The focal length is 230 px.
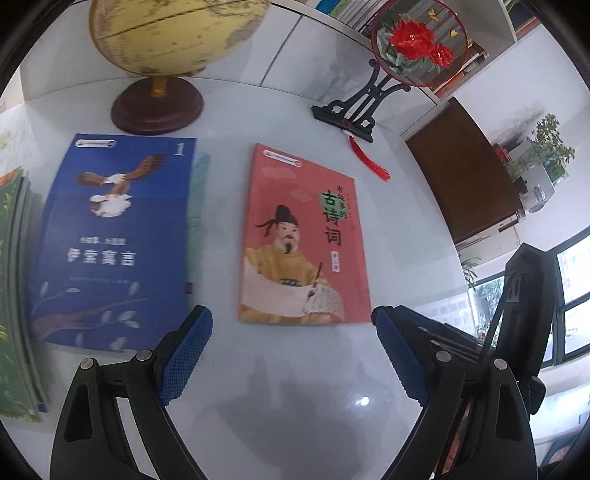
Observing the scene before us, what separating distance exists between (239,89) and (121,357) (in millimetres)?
415

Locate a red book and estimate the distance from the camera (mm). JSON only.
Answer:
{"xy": [302, 240], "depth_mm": 259}

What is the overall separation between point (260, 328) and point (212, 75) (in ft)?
1.332

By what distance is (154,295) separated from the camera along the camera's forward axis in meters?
0.157

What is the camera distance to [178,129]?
0.234m

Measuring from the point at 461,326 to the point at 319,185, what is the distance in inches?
18.26

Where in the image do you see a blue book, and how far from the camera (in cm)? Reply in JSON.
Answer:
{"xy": [111, 240], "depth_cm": 15.1}

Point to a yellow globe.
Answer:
(166, 36)

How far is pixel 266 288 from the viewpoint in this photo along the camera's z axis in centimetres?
21.6

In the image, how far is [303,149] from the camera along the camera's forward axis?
32.9 centimetres

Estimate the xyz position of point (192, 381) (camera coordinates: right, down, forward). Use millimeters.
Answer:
(-84, 114, 152)

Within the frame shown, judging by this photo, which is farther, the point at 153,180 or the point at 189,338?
the point at 153,180

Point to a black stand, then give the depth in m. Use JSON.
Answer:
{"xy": [373, 92], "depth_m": 0.341}

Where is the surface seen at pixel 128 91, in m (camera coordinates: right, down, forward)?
(-0.226, -0.213, 0.194)

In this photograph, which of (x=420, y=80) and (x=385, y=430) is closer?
(x=385, y=430)

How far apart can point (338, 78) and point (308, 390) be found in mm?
533

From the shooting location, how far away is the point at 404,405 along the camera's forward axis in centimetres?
24.1

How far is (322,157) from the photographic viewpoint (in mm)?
345

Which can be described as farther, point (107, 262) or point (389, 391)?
point (389, 391)

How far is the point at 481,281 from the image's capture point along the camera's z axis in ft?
4.568

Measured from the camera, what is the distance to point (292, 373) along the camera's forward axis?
0.642 ft
